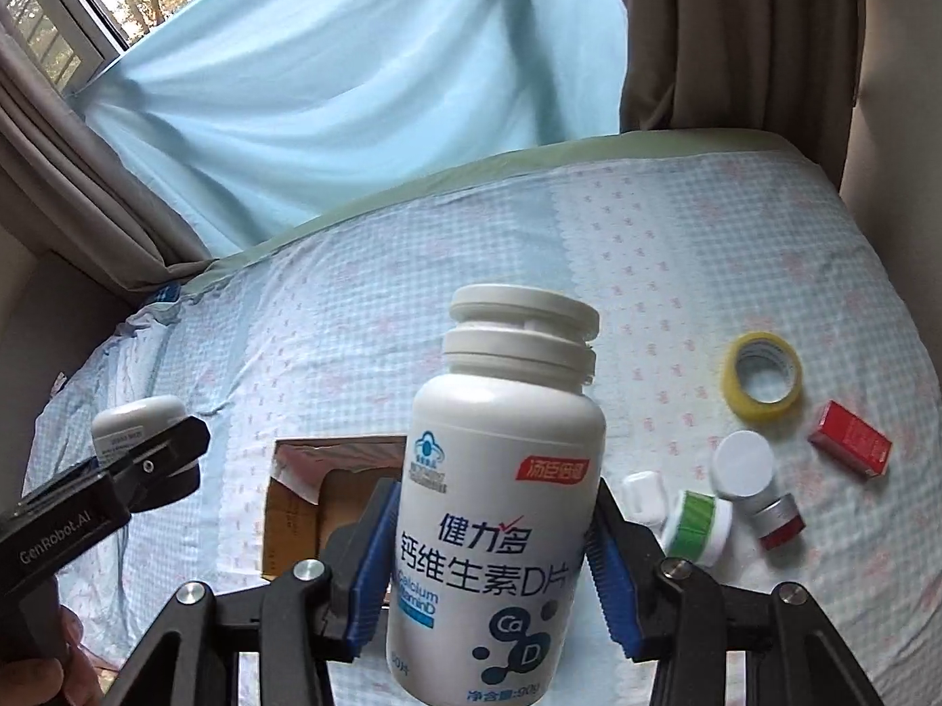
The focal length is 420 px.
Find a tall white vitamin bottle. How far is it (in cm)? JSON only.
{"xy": [504, 451], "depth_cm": 8.0}
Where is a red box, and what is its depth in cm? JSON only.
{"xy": [843, 435], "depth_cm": 31.4}
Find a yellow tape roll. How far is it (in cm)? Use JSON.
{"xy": [760, 359], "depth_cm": 41.5}
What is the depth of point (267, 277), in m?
0.758
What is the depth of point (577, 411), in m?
0.086
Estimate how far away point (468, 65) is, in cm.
68.7
